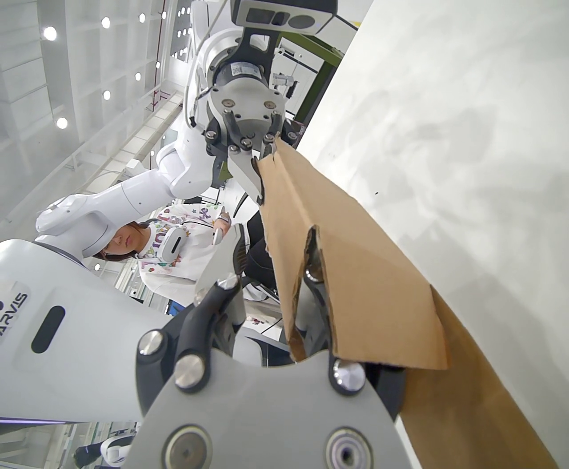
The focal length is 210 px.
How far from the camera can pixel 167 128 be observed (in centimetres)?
543.5

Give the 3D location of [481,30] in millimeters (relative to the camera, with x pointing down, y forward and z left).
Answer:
(-194, 187, -204)

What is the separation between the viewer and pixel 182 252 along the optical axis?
2.860 ft

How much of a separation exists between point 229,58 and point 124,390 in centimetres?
52.4

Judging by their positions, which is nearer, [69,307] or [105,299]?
[69,307]

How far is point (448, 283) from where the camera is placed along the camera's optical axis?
181mm

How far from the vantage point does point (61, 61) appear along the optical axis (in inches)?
121.52

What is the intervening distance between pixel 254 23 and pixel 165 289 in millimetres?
916

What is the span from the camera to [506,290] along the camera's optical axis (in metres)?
0.141

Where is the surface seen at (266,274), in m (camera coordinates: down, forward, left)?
(0.216, 0.873, 0.060)

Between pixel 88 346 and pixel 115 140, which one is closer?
pixel 88 346

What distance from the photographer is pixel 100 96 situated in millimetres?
4101

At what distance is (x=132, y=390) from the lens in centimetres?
34.4

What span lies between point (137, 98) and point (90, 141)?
1.702 meters

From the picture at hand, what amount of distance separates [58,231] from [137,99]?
647.1cm

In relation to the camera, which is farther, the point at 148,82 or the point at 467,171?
the point at 148,82

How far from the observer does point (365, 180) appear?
320mm

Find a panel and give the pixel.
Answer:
(356, 284)
